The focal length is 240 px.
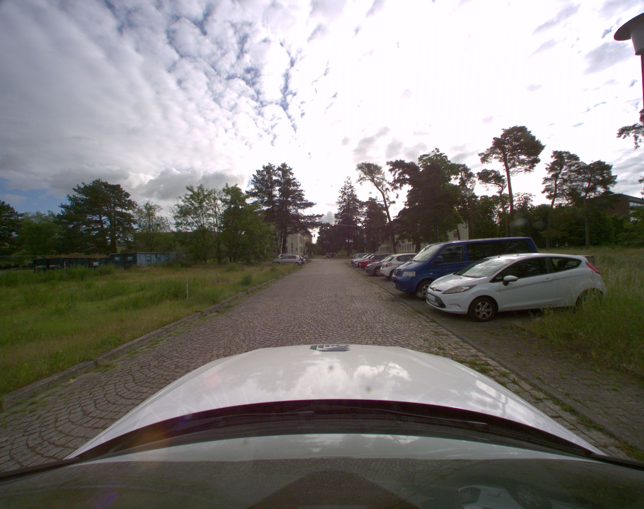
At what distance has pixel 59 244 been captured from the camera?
150ft

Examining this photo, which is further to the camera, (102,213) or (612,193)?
(102,213)

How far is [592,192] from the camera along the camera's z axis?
44022 mm

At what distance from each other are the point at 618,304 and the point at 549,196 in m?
64.8

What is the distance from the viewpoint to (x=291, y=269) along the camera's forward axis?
23.2 meters

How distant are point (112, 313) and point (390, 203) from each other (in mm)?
46722

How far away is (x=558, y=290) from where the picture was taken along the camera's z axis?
5480 mm

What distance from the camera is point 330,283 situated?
480 inches

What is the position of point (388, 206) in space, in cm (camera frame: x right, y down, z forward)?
(1252, -922, 4842)

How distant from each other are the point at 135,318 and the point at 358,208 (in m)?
68.6

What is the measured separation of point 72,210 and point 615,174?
103 metres

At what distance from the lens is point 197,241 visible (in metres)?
30.3

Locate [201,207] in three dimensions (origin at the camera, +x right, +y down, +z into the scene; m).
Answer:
(-15.87, -5.72, 30.61)

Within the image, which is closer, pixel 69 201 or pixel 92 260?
pixel 92 260

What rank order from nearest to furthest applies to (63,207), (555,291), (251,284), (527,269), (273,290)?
(555,291)
(527,269)
(273,290)
(251,284)
(63,207)

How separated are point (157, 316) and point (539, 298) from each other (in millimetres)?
9096

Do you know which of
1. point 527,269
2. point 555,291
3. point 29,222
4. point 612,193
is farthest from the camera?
point 29,222

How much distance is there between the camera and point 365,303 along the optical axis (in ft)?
24.8

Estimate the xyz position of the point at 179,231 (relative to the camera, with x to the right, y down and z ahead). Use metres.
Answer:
(-16.93, -2.49, 27.66)

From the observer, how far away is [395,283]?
337 inches

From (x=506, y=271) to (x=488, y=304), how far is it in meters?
0.89

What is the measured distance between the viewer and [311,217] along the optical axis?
52.5m

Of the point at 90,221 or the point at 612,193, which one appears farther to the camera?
the point at 90,221
